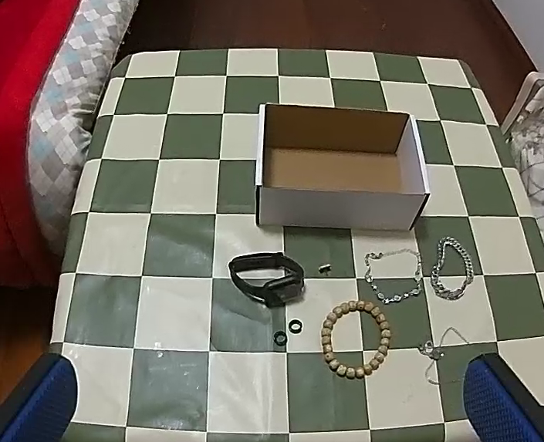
Do you see an empty white cardboard box anywhere? Yes
Please tell me the depth of the green-and-white checked cloth @ column 177, row 380 as seen from the camera. I need it in cm. No need to be exact. Write numbers in words. If something is missing from the image, reply "absent". Forty-two centimetres
